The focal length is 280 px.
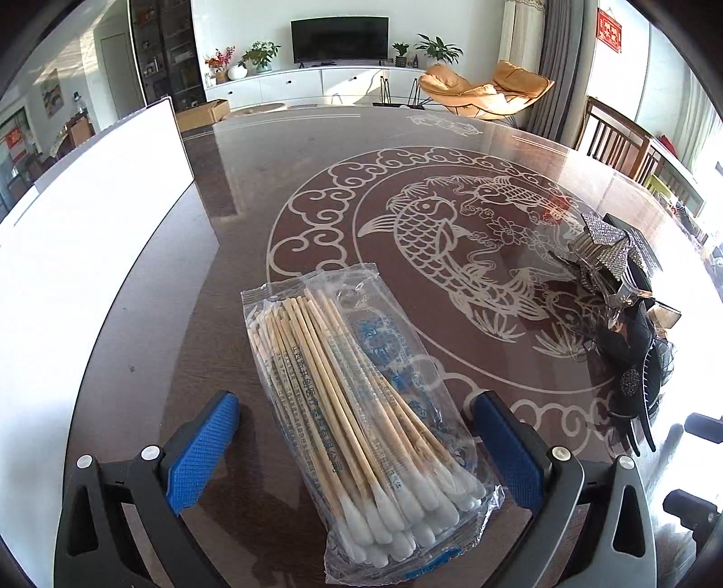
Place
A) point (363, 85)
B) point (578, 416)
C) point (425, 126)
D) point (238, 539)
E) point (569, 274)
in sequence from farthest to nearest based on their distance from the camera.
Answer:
point (363, 85) → point (425, 126) → point (569, 274) → point (578, 416) → point (238, 539)

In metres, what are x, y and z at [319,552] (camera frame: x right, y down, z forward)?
(-0.014, 0.091, 0.077)

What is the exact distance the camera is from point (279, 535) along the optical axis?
80 mm

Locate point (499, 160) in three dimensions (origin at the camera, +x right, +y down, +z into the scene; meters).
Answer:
(0.171, -0.180, 0.260)

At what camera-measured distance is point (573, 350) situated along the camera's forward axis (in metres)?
0.123

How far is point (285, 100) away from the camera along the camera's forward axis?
2.066 metres

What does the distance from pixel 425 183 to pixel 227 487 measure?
24.8 cm

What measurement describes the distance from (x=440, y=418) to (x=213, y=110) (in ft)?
9.474

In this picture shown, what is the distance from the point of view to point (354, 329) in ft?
0.433

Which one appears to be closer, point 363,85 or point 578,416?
point 578,416

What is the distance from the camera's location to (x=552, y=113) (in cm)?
149.7

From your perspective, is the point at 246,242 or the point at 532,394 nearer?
the point at 532,394

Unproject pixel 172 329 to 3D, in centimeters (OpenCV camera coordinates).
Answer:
(-10.3, 0.9, 13.3)

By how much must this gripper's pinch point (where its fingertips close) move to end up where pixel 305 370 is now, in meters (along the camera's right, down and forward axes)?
(-0.020, -0.011, -0.019)

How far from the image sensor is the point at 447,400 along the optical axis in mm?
112

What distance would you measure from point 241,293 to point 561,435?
0.184m

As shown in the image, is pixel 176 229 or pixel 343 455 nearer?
pixel 343 455

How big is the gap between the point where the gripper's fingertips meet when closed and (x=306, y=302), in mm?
47

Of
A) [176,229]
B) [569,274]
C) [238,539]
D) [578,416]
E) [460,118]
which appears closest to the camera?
[238,539]

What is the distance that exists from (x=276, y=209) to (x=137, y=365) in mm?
143

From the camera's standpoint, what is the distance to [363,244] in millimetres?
167

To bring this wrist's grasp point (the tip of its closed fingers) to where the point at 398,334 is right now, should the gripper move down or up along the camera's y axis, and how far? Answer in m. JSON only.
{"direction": "up", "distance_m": 0.025}

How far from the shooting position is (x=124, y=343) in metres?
0.127

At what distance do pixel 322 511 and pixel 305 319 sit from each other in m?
0.084

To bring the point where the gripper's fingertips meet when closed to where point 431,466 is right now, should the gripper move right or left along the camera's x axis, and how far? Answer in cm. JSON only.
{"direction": "right", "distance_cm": 2.7}

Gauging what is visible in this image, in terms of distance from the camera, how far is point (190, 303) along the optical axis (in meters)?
0.143

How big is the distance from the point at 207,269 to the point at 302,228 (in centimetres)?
6.8
